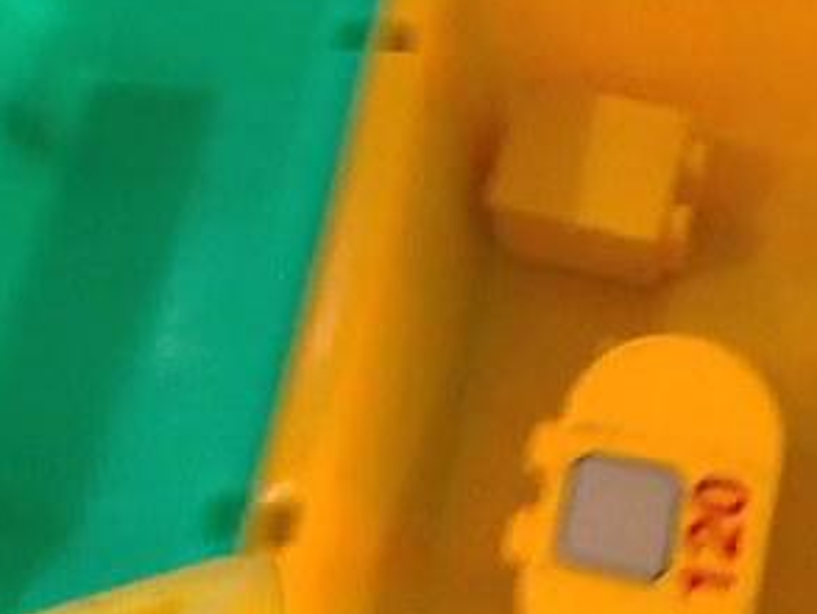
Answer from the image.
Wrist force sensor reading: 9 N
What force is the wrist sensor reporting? The wrist sensor is reporting 9 N.
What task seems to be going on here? It looks like pieces are being picked from or placed into a container, though no grasp is visible.
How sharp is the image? It is rather soft and blurry overall.
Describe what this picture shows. It is a close view of yellow-orange toy-like pieces with studs in an orange container beside a green surface.
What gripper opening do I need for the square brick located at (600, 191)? About 0.043 m.
